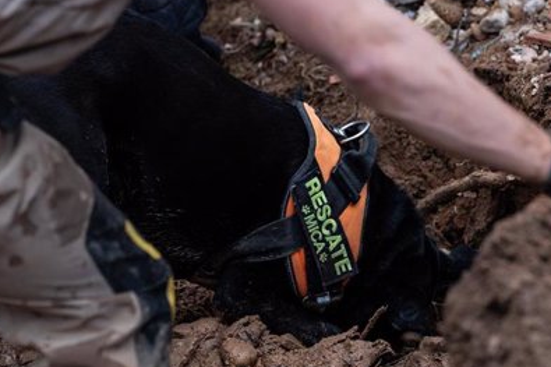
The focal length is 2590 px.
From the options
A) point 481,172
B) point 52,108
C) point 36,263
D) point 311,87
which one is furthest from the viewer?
point 311,87

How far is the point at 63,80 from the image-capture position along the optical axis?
7376 millimetres

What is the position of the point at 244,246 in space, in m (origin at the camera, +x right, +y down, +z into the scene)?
(-0.10, 0.20, 8.18)

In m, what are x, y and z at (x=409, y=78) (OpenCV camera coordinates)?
(0.25, -0.19, 4.81)

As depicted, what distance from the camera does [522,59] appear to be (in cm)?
997

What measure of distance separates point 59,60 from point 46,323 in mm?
583

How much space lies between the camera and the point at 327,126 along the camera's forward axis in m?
8.33

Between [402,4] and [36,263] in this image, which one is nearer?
[36,263]

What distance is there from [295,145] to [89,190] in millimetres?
2419

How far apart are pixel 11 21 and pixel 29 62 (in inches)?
8.5

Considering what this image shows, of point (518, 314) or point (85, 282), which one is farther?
point (85, 282)

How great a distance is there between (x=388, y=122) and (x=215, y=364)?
101 inches

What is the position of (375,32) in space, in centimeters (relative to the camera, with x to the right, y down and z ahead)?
(18, -28, 475)

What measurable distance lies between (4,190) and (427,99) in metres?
1.00

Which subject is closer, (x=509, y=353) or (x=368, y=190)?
(x=509, y=353)

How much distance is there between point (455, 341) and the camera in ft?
15.8

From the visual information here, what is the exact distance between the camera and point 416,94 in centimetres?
484

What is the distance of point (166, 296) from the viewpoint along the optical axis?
587cm

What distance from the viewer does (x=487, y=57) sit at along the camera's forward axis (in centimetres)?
1016

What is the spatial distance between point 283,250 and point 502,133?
3.19 meters

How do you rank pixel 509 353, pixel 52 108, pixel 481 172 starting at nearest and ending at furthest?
pixel 509 353 < pixel 52 108 < pixel 481 172

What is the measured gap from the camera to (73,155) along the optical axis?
286 inches

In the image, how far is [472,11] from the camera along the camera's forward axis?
10786mm
